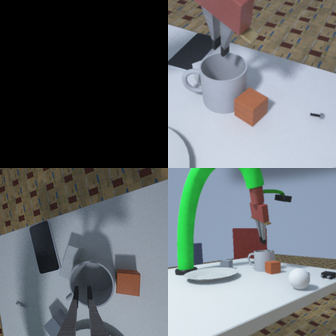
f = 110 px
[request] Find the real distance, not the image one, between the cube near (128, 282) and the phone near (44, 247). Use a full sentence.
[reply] The distance separating the cube near (128, 282) and the phone near (44, 247) is roughly 24.1 cm.
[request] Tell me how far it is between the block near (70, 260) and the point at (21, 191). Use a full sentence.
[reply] Measured point to point, the block near (70, 260) and the point at (21, 191) are 128.8 cm apart.
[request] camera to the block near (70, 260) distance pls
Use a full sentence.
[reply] From the viewpoint of this photo, the block near (70, 260) is 26.0 cm away.
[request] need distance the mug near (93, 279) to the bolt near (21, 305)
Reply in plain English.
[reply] Straight-line distance, the mug near (93, 279) to the bolt near (21, 305): 25.6 cm.
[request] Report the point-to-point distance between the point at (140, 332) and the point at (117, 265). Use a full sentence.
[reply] From the point at (140, 332) to the point at (117, 265) it is 16.6 cm.
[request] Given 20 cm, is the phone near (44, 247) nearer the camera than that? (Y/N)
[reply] N
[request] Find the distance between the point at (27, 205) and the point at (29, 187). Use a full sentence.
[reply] Between the point at (27, 205) and the point at (29, 187), the distance is 18.8 cm.
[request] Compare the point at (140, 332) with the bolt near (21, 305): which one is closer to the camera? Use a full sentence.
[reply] Of the point at (140, 332) and the bolt near (21, 305), the lower depth value goes to the point at (140, 332).
